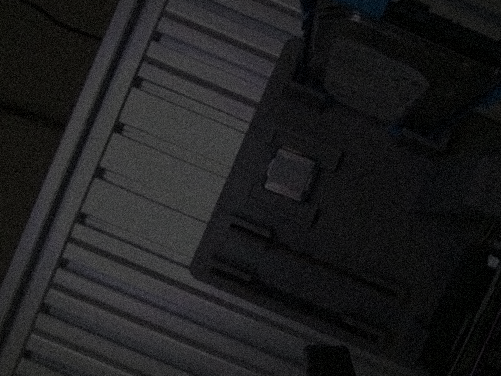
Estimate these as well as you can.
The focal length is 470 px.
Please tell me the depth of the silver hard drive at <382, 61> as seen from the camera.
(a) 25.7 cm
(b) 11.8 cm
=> a
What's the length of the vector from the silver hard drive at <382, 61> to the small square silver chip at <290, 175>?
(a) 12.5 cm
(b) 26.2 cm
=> a
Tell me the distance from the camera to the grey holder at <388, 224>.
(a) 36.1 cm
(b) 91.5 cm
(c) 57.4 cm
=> a
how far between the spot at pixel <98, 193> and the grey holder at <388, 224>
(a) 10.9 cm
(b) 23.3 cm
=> b
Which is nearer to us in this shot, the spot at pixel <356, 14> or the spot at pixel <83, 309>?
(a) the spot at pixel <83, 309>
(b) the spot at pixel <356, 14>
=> b
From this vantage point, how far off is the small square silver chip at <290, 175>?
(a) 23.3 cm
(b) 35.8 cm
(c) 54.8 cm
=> b
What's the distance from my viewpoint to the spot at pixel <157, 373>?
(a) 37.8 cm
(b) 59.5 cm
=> a
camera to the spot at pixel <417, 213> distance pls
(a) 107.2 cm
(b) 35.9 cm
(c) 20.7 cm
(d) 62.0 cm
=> b
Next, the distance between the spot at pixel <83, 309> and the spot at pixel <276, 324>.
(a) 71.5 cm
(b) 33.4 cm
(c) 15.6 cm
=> c
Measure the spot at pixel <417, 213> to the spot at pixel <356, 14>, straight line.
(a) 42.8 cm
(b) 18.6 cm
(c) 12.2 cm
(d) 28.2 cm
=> b
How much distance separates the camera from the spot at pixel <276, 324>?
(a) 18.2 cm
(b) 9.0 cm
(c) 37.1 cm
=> c
